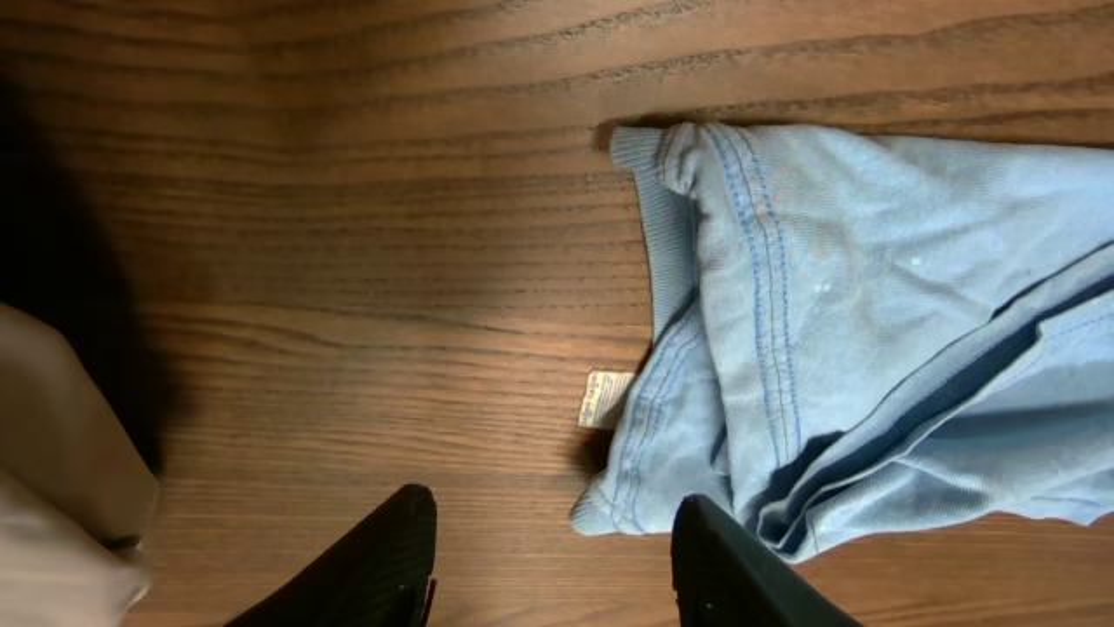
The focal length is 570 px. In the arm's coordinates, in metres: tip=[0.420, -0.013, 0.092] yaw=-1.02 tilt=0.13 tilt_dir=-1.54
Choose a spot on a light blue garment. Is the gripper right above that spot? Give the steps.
Light blue garment: at (872, 392)
Going straight down, the gripper lands at: (523, 267)
Gap right in the picture: about 0.133 m
Gap up in the picture: about -0.055 m
Picture right, in the arm's axes = (cos(yaw), sin(yaw)) = (cos(-1.02), sin(-1.02)) = (0.523, -0.852)
Picture up, in the arm's axes = (-sin(yaw), cos(yaw)) = (0.852, 0.523)
Move = gap right * picture right + gap up * picture up = 0.133 * (0.523, -0.852) + (-0.055) * (0.852, 0.523) = (0.023, -0.142) m
Target = tip + move = (0.420, -0.013) + (0.023, -0.142) = (0.443, -0.155) m
Distance to move = sqrt(0.023^2 + (-0.142)^2) = 0.144 m
Lined up (within 0.02 m)? 0.144 >= 0.02, so no
